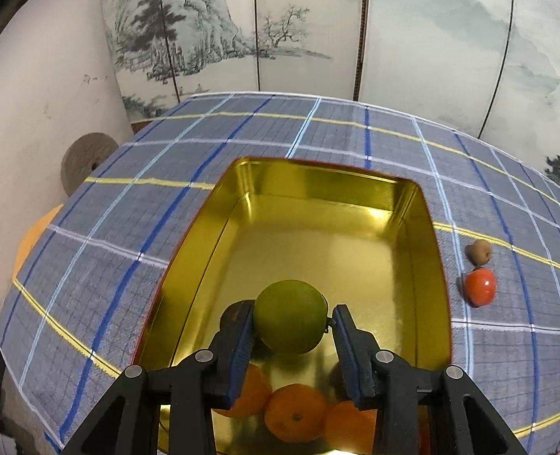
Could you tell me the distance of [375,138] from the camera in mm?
347

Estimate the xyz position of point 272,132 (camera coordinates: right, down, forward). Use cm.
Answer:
(-1.2, -14.9, 35.8)

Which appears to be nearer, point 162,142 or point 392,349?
point 392,349

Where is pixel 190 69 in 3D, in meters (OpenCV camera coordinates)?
(-0.463, -0.817, 0.988)

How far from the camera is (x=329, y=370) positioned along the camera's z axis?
0.140 meters

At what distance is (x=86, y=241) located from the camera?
0.749ft

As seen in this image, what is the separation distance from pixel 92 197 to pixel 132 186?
81 mm

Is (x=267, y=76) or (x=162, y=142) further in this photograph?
(x=267, y=76)

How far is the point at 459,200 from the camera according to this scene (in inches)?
9.85

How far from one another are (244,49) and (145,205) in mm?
985

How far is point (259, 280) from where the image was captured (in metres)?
0.189

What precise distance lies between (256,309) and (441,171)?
0.337m

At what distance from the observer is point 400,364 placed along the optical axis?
0.063 metres

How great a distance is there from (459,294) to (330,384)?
0.141 metres

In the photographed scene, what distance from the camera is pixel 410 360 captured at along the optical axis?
0.136m

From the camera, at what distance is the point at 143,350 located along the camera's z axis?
11.0cm

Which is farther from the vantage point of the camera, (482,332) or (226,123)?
(226,123)

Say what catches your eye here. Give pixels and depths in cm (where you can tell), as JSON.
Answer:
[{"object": "gold tin", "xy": [320, 201], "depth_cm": 24.2}, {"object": "dark fruit", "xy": [231, 315]}, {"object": "checked cloth", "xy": [135, 225], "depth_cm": 23.9}, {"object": "oranges", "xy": [296, 413], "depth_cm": 10.0}, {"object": "green fruit", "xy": [290, 322], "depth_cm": 9.6}]
